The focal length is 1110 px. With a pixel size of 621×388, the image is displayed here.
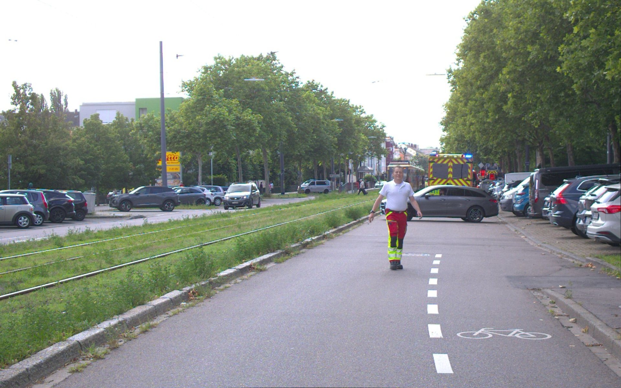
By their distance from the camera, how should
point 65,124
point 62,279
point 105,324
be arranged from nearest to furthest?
point 105,324, point 62,279, point 65,124

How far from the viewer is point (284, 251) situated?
20997mm

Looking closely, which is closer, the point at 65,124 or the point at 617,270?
the point at 617,270

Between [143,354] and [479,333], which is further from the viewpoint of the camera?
[479,333]

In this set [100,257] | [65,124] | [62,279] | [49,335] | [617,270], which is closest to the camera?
[49,335]

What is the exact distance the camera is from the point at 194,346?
9.81 metres

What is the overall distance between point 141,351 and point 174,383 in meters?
1.56

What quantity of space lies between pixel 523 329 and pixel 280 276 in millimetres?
6582

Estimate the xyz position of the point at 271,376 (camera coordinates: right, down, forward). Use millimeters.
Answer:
(-281, 1407, 8405)

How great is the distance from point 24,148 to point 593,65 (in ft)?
145

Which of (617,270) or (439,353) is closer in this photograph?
(439,353)

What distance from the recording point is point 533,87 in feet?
147

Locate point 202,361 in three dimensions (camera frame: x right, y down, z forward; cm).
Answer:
(-87, 140, 913)

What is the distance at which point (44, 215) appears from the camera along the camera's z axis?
148 feet

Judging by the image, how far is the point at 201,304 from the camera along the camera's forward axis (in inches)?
512

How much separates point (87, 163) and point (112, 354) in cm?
6393

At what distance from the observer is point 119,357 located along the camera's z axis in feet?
29.9

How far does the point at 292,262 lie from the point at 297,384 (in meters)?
11.9

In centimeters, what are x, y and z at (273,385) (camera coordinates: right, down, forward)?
(-25, 140, 800)

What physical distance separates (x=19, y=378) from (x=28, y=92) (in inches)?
2568

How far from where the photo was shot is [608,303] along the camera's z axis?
42.3ft

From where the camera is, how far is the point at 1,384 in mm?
7443

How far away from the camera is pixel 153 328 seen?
1069 centimetres
